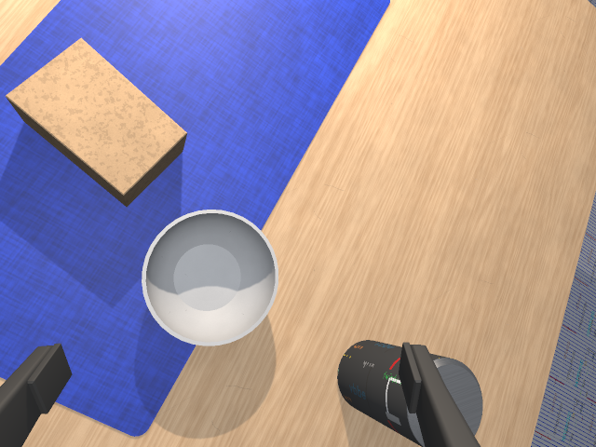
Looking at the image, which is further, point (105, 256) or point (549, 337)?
point (549, 337)

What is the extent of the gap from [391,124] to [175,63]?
0.772 feet

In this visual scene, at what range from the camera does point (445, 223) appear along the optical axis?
1.530 ft

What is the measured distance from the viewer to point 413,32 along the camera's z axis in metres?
0.492

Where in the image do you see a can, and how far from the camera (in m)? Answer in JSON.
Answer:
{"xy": [384, 392], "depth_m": 0.315}

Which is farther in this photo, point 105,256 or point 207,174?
point 207,174

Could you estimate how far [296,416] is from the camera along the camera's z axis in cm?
37.7

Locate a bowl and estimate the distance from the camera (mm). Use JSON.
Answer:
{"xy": [209, 277], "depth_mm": 364}

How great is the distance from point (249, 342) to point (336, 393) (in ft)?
0.328

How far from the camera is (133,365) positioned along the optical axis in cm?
33.7

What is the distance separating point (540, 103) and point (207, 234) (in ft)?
1.558

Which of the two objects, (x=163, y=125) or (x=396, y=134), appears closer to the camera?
(x=163, y=125)

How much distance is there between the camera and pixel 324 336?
397mm

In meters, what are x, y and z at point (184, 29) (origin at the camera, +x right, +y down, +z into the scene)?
(-0.108, -0.186, 0.394)

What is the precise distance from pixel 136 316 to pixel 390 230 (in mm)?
262

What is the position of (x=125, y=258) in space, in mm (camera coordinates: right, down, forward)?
(-145, 29, 347)

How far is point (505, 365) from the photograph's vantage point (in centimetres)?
46.5

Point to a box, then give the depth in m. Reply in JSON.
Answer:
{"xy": [99, 121], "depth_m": 0.309}

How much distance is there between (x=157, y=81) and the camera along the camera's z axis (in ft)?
1.240

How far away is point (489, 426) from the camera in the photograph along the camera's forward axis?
1.463 ft
